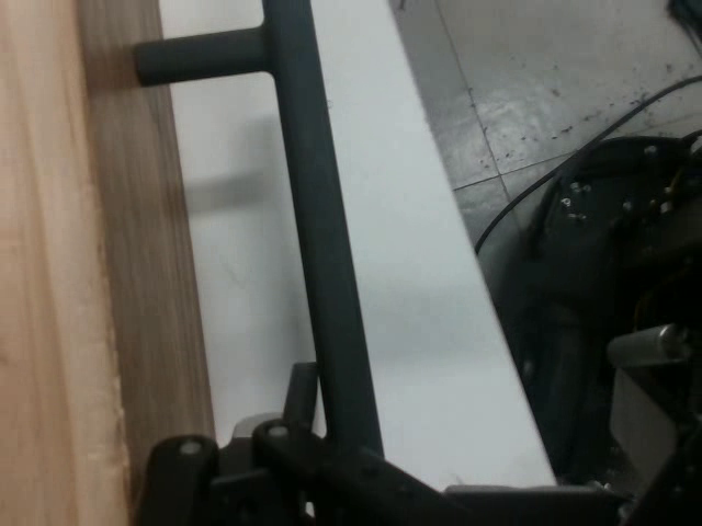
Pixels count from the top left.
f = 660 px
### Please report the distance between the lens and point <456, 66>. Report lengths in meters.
0.916

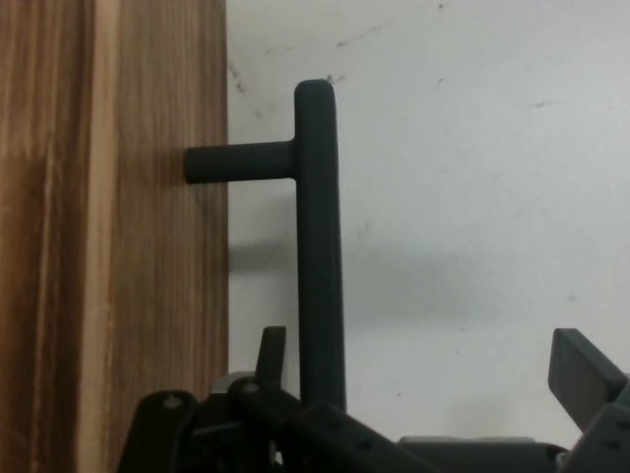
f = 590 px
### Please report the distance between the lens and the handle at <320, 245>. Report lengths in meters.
0.200

